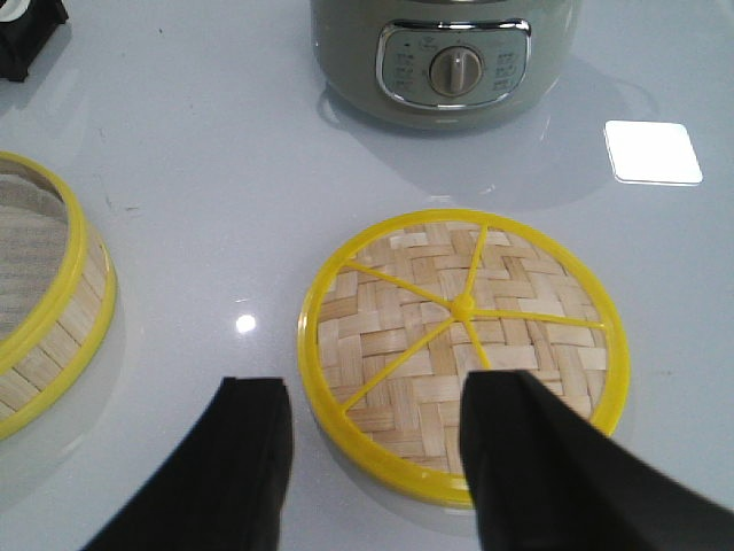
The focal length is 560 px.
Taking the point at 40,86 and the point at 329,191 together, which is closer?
the point at 329,191

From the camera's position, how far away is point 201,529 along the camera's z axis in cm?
7.1

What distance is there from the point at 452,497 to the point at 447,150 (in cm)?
31.5

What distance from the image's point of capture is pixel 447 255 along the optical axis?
1.363ft

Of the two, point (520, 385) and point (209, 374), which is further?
point (209, 374)

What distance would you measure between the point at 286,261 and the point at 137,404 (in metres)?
0.150

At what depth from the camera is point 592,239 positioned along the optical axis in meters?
0.464

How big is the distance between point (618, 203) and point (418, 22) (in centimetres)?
22.7

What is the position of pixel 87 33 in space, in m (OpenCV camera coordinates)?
(-0.314, -0.261, 0.651)

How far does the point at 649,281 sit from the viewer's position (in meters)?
0.438

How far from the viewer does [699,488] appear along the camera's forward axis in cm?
34.6

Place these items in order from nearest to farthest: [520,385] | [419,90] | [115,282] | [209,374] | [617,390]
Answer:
[520,385]
[617,390]
[209,374]
[115,282]
[419,90]

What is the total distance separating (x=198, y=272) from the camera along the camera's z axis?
0.446 m

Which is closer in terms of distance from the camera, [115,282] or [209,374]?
[209,374]

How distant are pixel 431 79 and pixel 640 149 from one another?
0.217 meters

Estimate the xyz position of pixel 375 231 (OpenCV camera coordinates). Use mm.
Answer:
(10, -24, 444)

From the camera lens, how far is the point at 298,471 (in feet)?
1.164

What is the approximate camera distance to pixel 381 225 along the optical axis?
1.474ft

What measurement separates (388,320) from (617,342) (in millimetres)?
155

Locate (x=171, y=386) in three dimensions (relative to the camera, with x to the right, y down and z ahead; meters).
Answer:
(-0.131, 0.085, 0.388)

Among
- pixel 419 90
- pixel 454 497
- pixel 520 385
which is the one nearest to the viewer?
pixel 520 385

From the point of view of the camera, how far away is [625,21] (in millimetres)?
658

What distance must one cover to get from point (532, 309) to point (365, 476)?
15.5 centimetres
